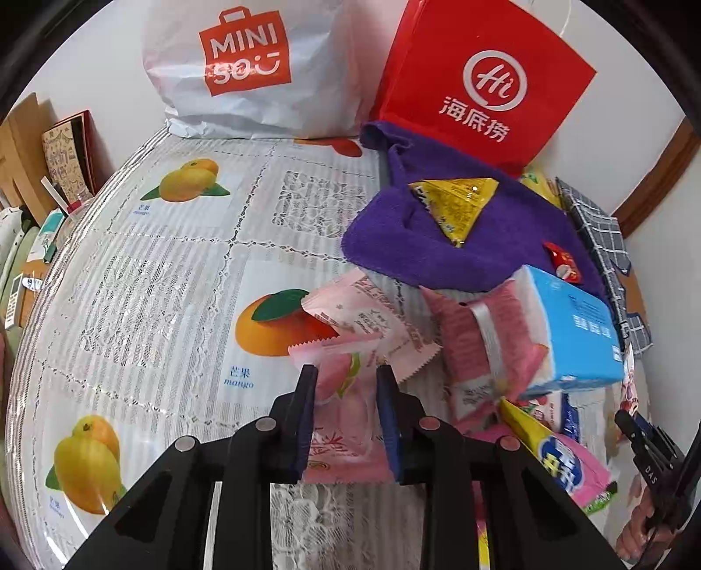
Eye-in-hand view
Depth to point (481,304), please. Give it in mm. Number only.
141
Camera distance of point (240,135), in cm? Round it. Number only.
25
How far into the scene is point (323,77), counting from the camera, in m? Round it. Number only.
0.20
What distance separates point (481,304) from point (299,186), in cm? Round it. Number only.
18
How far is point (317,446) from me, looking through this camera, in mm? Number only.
99
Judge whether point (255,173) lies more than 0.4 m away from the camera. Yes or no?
no
